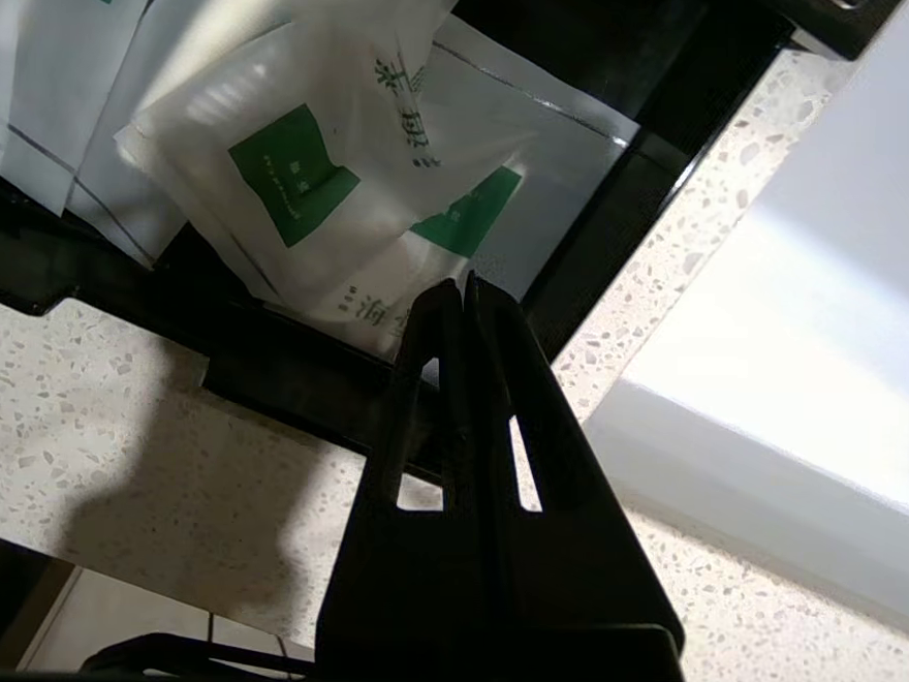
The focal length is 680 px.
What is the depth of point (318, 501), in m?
0.263
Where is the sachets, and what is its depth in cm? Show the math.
Location: (324, 184)
Edge pixels: (269, 32), (405, 231)
Size in pixels = sqrt((405 - 269)**2 + (231 - 32)**2) = 241 px
True size ~ 5.9 cm
Depth = focal length * true size / size in pixels = 680 * 5.9 / 241 = 16.6 cm
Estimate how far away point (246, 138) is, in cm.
16.9
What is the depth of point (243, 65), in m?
0.162
